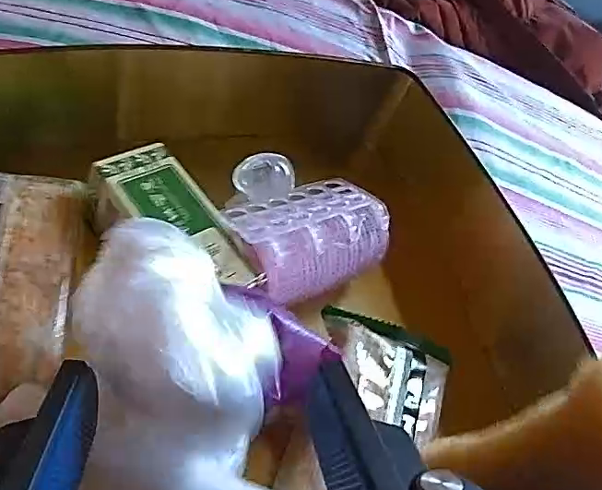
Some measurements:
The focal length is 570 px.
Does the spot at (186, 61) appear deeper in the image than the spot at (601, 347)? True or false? False
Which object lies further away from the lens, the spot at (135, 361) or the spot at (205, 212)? The spot at (205, 212)
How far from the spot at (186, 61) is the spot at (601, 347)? Approximately 277 mm
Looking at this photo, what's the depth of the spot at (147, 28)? Approximately 309 mm
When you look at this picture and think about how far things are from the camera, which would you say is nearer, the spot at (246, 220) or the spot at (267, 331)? The spot at (267, 331)
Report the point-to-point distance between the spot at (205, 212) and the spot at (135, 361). Approximately 91 mm
